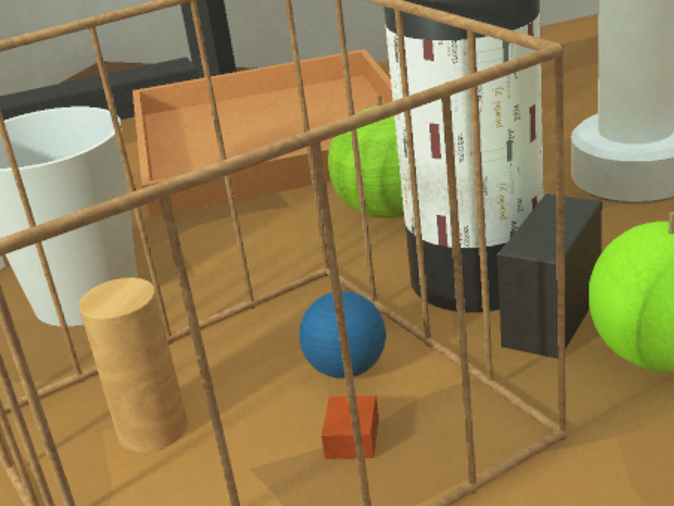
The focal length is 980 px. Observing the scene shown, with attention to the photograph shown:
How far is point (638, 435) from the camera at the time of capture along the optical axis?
426mm

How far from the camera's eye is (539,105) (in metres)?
0.492

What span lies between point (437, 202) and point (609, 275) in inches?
3.90

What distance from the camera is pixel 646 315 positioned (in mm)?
428

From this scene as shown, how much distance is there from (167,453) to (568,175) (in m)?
0.341

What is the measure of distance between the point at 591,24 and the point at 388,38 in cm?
51.1

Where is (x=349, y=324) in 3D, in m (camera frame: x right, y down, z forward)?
(0.006, 0.034, 0.465)

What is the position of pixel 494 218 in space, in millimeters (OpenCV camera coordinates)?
(80, -17, 499)

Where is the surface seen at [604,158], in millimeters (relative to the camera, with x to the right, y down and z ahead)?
(165, -58, 602)

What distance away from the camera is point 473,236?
0.503 metres

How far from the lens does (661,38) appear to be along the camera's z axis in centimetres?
57.2

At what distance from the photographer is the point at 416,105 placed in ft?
1.039

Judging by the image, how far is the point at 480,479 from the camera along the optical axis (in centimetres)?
40.7

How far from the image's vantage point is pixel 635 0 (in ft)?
1.846

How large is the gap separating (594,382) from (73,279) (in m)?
0.284

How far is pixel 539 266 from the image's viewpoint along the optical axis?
0.460m
